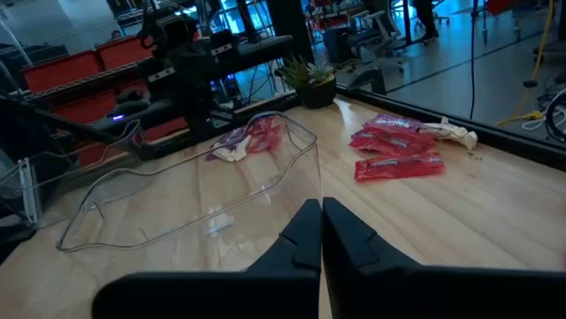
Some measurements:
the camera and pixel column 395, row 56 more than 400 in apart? no
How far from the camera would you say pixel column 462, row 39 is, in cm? 447.2 cm
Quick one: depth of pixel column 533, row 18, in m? 4.211 m
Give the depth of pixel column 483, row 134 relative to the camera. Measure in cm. 37.6 cm
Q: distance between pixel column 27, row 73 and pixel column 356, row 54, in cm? 428.3 cm
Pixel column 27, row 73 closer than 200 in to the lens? yes
